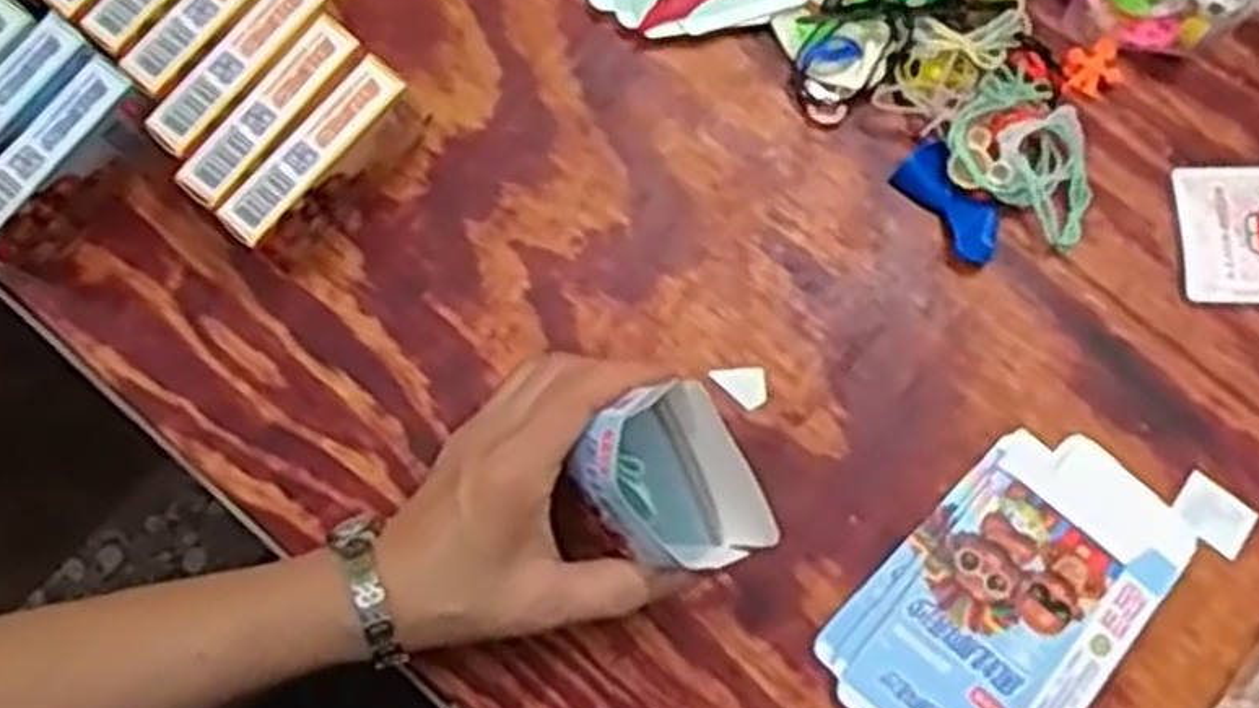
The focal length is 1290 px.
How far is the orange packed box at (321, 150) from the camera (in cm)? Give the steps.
Edge pixels: (394, 73), (234, 237)
Actual size ≈ 10.0 cm
Size in the image = √((394 - 234)² + (237 - 73)²) = 229 px
Distance = focal length × actual size / size in the image = 1290 × 10.0 / 229 = 56.3 cm
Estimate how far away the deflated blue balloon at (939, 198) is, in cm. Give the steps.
Edge pixels: (904, 157), (992, 257)
Actual size ≈ 6.0 cm
Size in the image = √((992 - 904)² + (257 - 157)²) = 133 px
Distance = focal length × actual size / size in the image = 1290 × 6.0 / 133 = 58.2 cm
